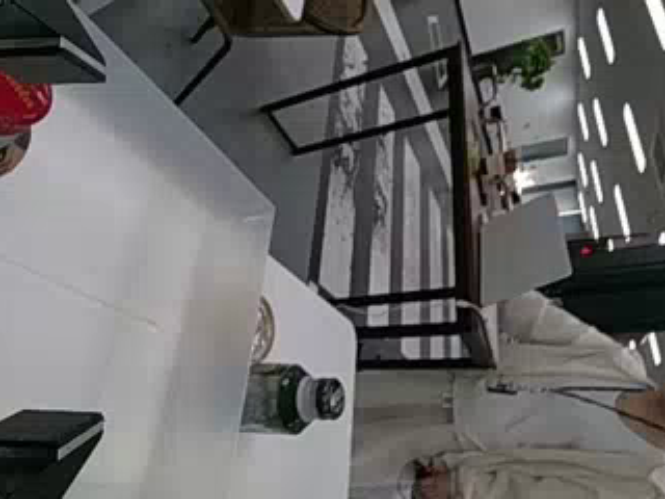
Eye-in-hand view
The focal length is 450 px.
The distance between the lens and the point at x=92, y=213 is 0.36m.
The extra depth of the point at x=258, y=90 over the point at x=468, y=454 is 0.80m.
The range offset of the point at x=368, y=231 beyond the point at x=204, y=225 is 2.85m.
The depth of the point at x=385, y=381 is 1.58m.
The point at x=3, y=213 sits 0.29m from the camera.
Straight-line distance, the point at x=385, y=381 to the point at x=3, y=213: 1.43m.
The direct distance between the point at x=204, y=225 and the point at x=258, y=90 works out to 1.90m.
